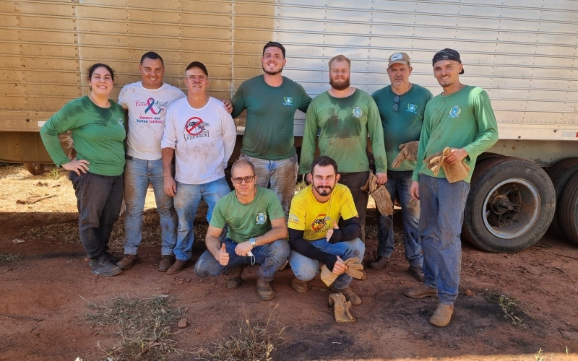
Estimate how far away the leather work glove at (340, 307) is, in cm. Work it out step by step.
Endpoints: (337, 293), (345, 322)
True span ≈ 22.7 cm
Span in the image = sqrt((345 - 337)^2 + (322 - 293)^2) = 30 px
Focal length ≈ 420 px
Distance from the camera = focal length * true span / span in the image = 420 * 22.7 / 30 = 317.8 cm
